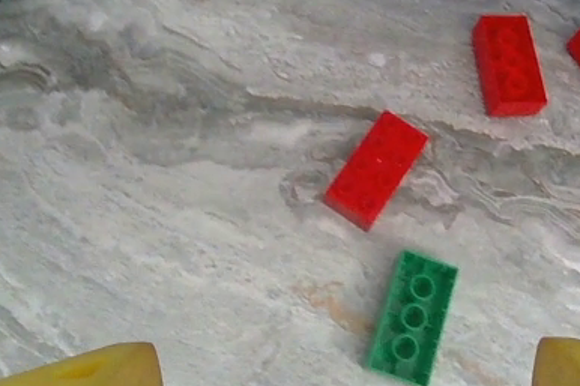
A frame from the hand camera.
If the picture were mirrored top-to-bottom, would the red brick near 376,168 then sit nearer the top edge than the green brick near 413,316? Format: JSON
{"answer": "no"}

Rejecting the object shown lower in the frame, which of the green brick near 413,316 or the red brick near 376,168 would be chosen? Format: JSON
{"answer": "the red brick"}

